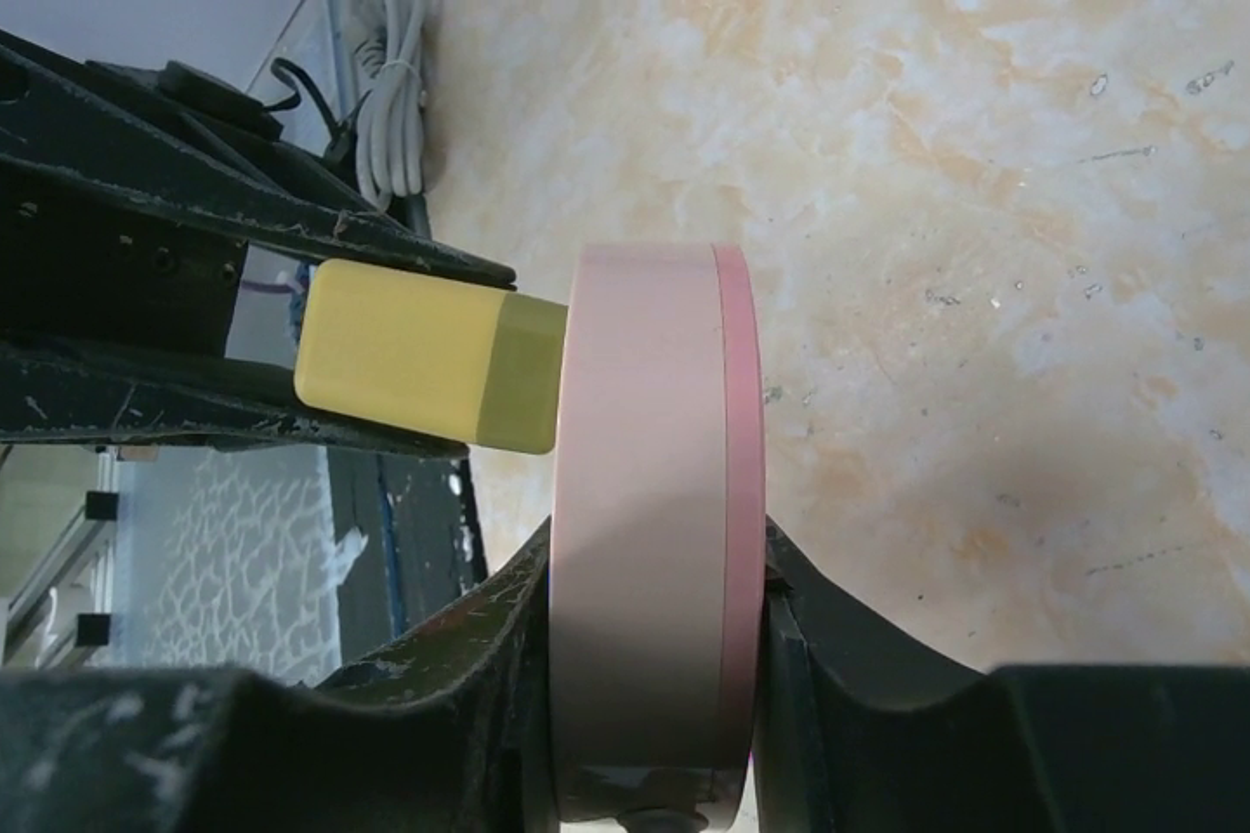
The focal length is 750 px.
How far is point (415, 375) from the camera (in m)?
0.124
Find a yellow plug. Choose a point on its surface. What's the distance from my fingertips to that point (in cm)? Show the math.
Where the fingertips would meet: pixel (669, 525), depth: about 14.9 cm
Yellow plug: pixel (431, 351), depth: about 12.3 cm
Ahead = object depth - fingertip depth = 12.3 - 14.9 = -2.6 cm
Right of the fingertips: about -3.9 cm
Down from the fingertips: about -3.2 cm
Distance = sqrt(ahead^2 + right^2 + down^2) = sqrt((-2.6)^2 + (-3.9)^2 + (-3.2)^2) = 5.7 cm
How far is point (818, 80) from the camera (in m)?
0.265
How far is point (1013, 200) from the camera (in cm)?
21.2
